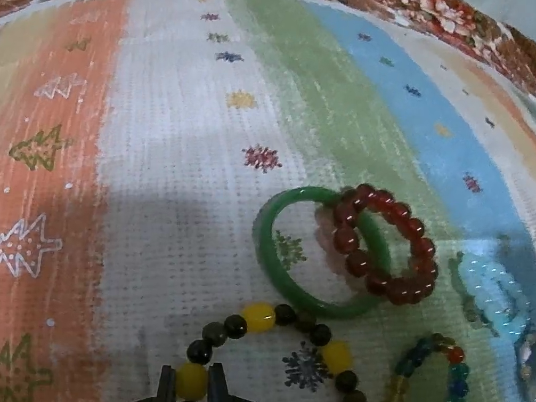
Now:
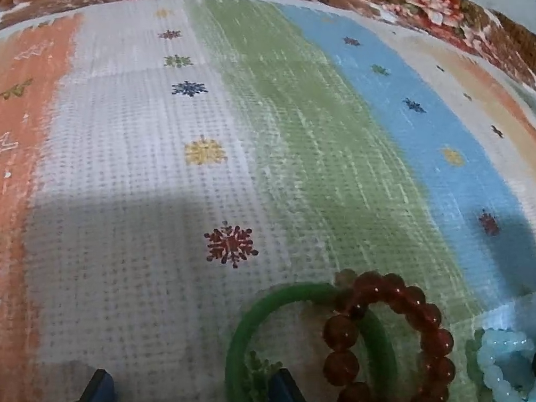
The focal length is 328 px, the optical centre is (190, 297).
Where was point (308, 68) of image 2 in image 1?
[325, 53]
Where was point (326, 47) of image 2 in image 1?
[342, 39]
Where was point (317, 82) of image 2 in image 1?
[332, 64]
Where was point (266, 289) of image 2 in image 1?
[288, 189]
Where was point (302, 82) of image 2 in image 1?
[319, 63]
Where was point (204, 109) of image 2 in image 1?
[242, 71]
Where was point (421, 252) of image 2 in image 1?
[409, 188]
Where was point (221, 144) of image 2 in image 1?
[255, 97]
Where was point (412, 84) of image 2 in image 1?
[413, 75]
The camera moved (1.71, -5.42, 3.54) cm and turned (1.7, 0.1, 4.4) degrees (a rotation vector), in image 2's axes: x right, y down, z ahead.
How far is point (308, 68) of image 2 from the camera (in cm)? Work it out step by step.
Same point in image 1: (325, 53)
Lens distortion: too large to triangulate
Depth ≈ 20.5 cm
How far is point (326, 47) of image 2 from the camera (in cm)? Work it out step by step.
Same point in image 1: (342, 39)
Lens distortion: too large to triangulate
Depth ≈ 22.5 cm
